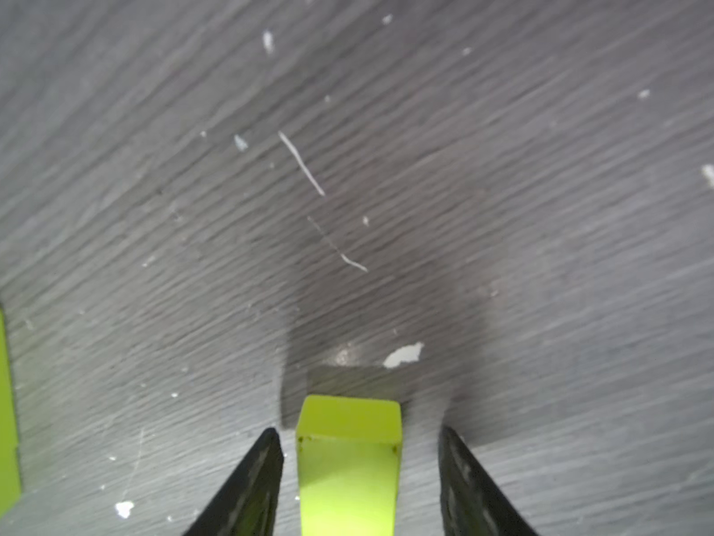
Could you estimate how far the loose lime block at (348,468) is from the camera?
A. 0.082 m
B. 0.042 m
C. 0.021 m
-> A
Kindly provide the distance between the surface at (362,462) and the surface at (708,337).
A. 0.220 m
B. 0.061 m
C. 0.094 m
D. 0.144 m
-> C
depth of the surface at (708,337)
A. 0.194 m
B. 0.119 m
C. 0.044 m
D. 0.073 m
-> D
From the surface at (431,360), how far is the loose lime block at (348,468)?
A. 0.036 m
B. 0.011 m
C. 0.020 m
D. 0.006 m
-> A
